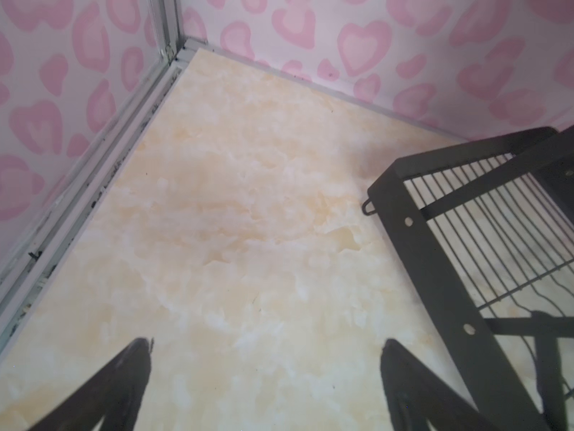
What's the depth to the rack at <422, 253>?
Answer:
9.7 inches
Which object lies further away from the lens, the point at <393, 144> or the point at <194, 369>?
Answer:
the point at <393, 144>
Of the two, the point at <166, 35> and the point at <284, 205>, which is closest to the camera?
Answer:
the point at <284, 205>
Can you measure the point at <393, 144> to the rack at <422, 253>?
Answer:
7.6 inches
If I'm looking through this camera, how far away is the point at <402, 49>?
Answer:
14.2 inches
